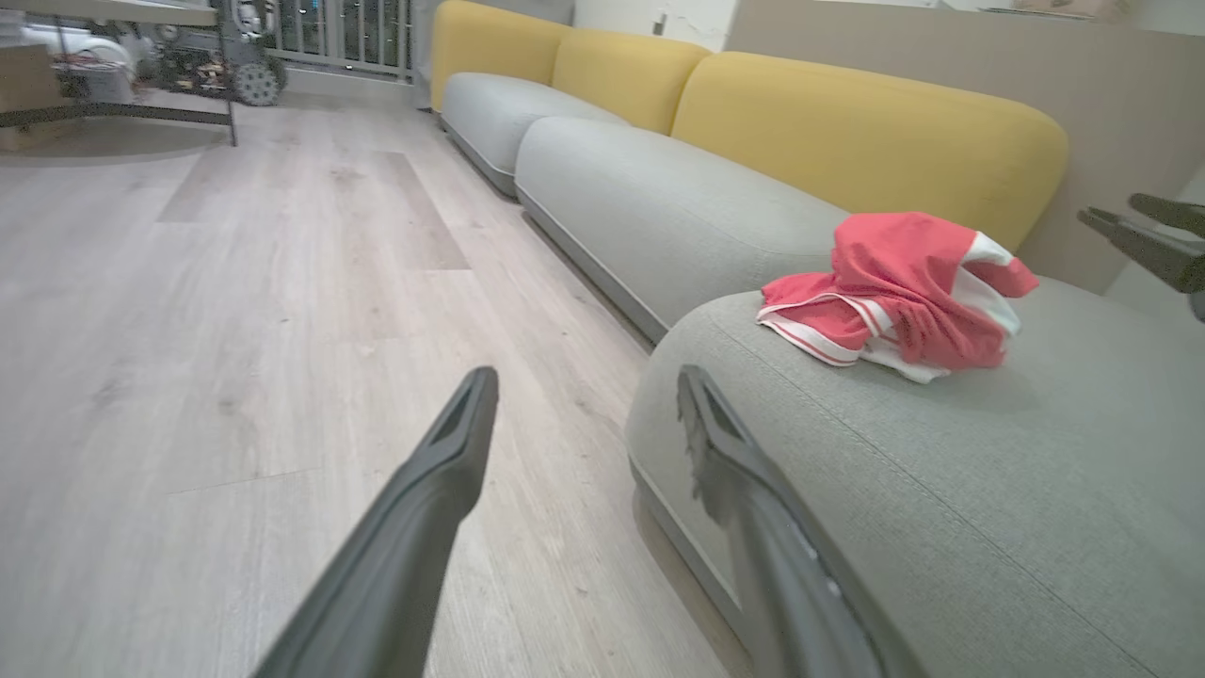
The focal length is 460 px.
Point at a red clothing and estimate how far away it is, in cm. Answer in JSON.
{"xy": [894, 292], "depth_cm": 40.7}
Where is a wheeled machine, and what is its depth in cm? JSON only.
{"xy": [249, 79], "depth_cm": 235.9}
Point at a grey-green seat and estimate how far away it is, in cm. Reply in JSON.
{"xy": [951, 491], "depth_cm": 34.1}
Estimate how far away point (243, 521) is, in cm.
55.6
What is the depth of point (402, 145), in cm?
224.7
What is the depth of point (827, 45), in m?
1.55
